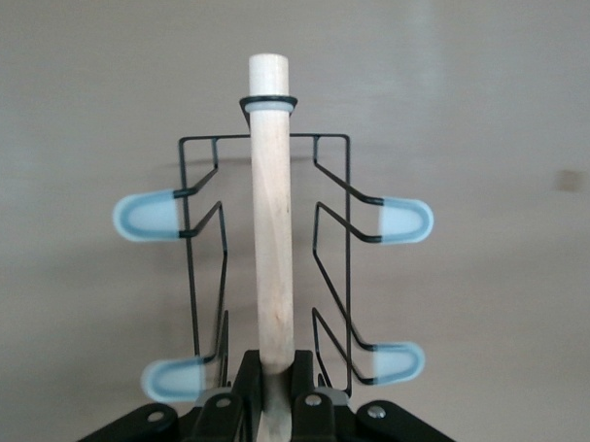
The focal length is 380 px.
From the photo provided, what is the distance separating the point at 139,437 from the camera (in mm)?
100

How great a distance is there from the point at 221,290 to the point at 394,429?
1.046ft

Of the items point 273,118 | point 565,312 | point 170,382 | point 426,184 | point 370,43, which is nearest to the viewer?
point 273,118

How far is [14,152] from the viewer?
0.368 meters

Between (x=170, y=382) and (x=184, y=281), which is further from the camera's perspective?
(x=184, y=281)

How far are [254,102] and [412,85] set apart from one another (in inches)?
12.52

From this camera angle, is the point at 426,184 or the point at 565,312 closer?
the point at 426,184

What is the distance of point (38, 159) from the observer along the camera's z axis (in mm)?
371

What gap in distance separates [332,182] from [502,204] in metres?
0.196

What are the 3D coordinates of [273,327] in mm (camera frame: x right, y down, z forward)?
(-8, 39, 138)

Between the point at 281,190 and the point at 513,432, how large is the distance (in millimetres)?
518

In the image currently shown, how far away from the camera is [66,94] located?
36.5cm

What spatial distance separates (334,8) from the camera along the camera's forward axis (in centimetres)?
37.6

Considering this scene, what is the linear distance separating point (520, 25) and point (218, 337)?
1.480ft

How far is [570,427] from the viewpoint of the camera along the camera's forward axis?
1.534 ft

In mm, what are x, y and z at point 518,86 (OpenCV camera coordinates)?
(242, -145, 403)

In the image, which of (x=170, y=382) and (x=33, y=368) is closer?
(x=170, y=382)

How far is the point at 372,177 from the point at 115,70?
0.277m

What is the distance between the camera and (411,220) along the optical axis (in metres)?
0.167

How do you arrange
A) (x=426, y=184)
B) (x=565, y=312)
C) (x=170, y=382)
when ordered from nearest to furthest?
(x=170, y=382), (x=426, y=184), (x=565, y=312)

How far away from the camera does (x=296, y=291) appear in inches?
16.30

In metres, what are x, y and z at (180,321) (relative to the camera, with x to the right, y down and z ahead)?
(-0.124, 0.108, 0.406)

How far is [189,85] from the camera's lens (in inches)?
14.73
